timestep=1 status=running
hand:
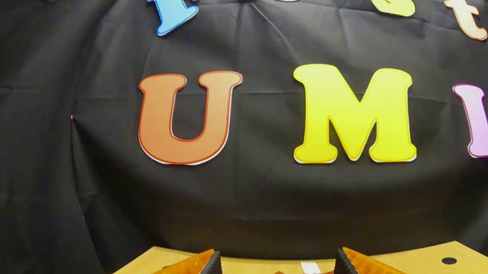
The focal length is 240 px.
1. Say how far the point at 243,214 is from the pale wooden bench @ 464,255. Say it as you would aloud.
seven hundred forty-two millimetres
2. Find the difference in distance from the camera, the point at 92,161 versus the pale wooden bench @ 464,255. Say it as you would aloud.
three hundred four millimetres
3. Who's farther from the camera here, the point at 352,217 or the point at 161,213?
the point at 161,213
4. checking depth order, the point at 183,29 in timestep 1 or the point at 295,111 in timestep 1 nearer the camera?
the point at 295,111 in timestep 1
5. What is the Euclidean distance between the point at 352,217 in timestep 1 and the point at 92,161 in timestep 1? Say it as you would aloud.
eight hundred sixty-seven millimetres
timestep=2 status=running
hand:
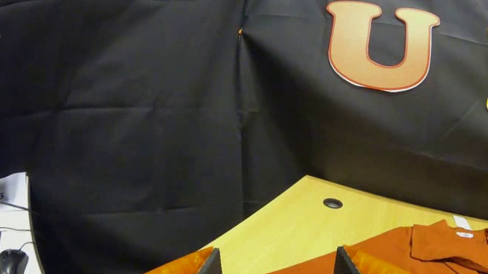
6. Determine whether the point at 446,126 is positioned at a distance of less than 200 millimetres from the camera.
no
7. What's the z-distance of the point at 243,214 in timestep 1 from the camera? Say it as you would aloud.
six hundred thirty millimetres
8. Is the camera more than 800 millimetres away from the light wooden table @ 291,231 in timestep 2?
no
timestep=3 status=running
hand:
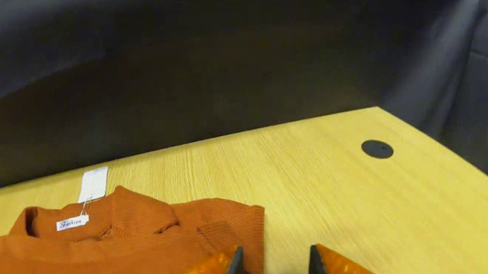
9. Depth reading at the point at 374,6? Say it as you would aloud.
three hundred thirteen millimetres
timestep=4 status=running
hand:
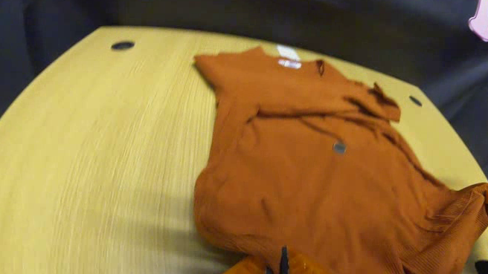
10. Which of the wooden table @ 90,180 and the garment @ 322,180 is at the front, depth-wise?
the wooden table
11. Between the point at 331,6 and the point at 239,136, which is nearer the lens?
the point at 239,136
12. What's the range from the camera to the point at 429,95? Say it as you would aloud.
seven hundred forty-three millimetres
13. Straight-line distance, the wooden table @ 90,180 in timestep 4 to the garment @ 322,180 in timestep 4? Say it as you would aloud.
three hundred millimetres
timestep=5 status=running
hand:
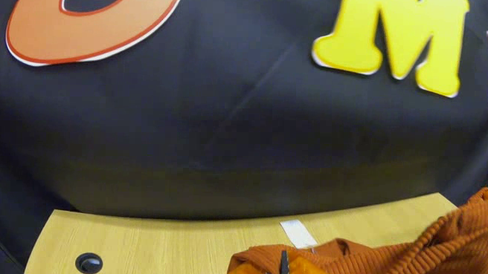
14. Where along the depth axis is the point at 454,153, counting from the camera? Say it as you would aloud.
four hundred fifty-eight millimetres
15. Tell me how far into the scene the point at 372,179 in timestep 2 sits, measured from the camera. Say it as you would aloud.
six hundred nineteen millimetres
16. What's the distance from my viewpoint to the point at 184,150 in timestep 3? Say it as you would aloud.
three hundred seventy millimetres
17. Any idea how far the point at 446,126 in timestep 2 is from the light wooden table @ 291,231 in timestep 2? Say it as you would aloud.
four hundred eighty-nine millimetres
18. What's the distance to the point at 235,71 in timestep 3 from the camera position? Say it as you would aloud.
three hundred twenty-four millimetres
